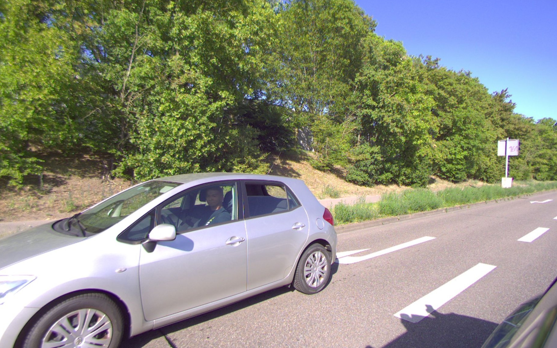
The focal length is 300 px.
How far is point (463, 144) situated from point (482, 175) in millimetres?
10492

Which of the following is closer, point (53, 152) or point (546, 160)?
point (53, 152)

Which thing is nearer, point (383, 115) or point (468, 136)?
point (383, 115)

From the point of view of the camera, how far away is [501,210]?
42.8ft

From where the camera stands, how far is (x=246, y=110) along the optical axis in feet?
54.0

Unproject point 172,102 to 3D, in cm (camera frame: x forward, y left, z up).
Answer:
(956, 340, 223)

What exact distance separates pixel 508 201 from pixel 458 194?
6275mm

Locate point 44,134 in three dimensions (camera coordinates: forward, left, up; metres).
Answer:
(8.69, 6.90, 1.11)

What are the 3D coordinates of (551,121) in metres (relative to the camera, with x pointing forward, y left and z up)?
(68.19, -60.46, 11.15)

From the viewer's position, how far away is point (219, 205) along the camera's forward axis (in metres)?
3.39

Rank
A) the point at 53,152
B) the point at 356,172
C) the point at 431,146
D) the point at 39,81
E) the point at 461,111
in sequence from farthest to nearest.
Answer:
the point at 461,111 → the point at 431,146 → the point at 356,172 → the point at 53,152 → the point at 39,81

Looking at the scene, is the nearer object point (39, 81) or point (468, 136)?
point (39, 81)

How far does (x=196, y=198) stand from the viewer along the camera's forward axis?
4370 millimetres

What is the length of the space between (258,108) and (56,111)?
1000 centimetres

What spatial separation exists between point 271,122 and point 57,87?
10245 millimetres

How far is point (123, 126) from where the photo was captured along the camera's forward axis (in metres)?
10.3

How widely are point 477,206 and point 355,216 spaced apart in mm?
9461

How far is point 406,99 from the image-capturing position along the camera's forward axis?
691 inches

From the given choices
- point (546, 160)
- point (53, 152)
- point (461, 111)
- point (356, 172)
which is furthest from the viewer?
point (546, 160)

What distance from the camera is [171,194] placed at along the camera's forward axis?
9.23ft

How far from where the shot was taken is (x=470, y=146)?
92.1ft

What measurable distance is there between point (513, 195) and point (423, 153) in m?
6.55

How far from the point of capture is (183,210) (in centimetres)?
427
